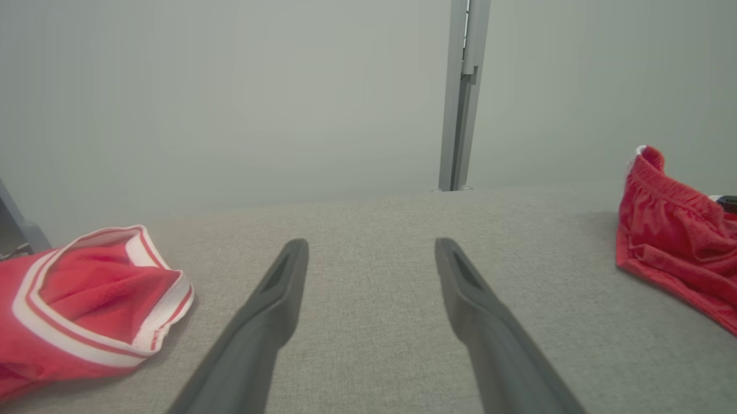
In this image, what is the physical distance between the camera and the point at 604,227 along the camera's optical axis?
32.2 cm

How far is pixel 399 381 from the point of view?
186mm

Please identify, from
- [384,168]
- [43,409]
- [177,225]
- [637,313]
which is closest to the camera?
[43,409]

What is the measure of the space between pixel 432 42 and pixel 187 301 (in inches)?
23.50

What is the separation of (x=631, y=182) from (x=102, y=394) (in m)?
0.451

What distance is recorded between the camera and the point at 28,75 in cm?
58.5

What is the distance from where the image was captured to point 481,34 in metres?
0.617

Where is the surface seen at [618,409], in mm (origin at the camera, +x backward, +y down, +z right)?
(-162, 113, 140)

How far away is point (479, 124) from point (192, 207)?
2.195 feet

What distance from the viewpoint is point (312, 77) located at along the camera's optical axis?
629 mm

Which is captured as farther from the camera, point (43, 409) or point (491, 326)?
point (43, 409)

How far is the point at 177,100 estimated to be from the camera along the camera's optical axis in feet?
2.062

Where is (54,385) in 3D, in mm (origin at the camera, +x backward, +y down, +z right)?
(-196, 117, -207)

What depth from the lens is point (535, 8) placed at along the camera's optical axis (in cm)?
59.9

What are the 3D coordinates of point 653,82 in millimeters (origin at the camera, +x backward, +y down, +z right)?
(-668, -274, 622)

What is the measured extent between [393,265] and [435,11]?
1.721 feet

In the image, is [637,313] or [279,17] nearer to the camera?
[637,313]

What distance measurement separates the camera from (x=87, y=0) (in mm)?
543

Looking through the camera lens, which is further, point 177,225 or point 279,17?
point 279,17

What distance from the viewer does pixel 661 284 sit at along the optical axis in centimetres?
22.9

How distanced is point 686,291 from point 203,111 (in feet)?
2.455

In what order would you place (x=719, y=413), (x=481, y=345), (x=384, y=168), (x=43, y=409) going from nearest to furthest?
(x=481, y=345) → (x=719, y=413) → (x=43, y=409) → (x=384, y=168)

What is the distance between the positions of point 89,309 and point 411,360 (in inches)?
8.39
